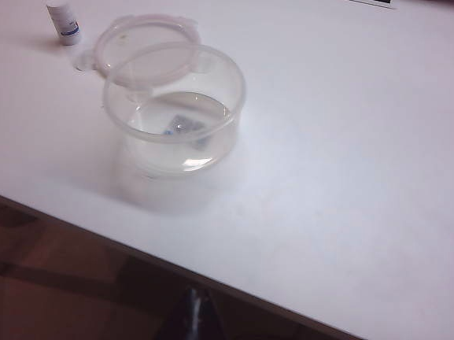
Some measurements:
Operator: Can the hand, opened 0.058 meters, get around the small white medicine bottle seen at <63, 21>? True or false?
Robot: true
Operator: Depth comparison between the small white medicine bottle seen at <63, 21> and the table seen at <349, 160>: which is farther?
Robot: the small white medicine bottle
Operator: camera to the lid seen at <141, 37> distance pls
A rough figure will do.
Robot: 57 centimeters
